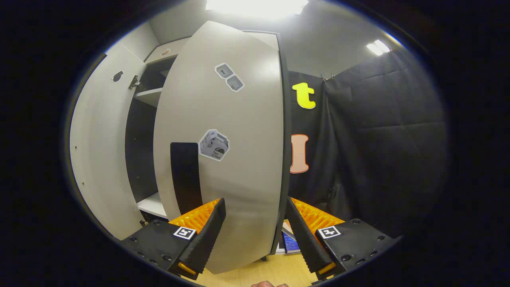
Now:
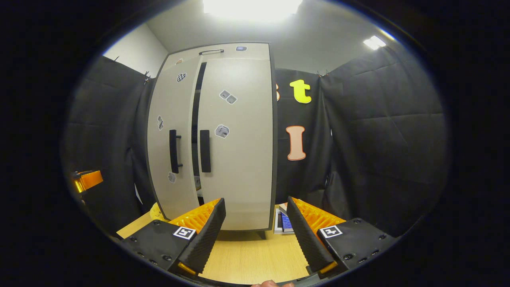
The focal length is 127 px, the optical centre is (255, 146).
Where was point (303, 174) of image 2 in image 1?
[305, 187]
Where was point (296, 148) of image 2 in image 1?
[299, 160]
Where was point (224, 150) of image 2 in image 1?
[213, 172]
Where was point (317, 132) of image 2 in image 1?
[321, 141]
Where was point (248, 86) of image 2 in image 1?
[251, 78]
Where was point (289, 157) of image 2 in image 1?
[291, 169]
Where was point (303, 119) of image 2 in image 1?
[306, 126]
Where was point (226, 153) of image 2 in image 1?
[216, 176]
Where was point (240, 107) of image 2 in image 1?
[240, 107]
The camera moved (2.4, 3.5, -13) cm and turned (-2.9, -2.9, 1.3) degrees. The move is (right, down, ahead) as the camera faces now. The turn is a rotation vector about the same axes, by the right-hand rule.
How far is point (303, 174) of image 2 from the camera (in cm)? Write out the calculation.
Same point in image 1: (305, 187)
Lens distortion: too large to triangulate
Estimated depth ~ 98.2 cm
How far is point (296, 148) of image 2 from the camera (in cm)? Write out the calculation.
Same point in image 1: (299, 160)
Lens distortion: small
With the camera's turn undone = (299, 160) rotated by (2.9, 2.9, -1.3) degrees = (306, 153)
Disparity in x = 306 - 296 = 10 px
Pixels from centre = 306 - 255 = 51 px
Depth = (focal length * move right - pixels from centre * move ahead) / disparity = (127 * 2.4 - 51 * (-13)) / 10 = (304.8 - (-663)) / 10 = 967.8 / 10 = 96.8 cm
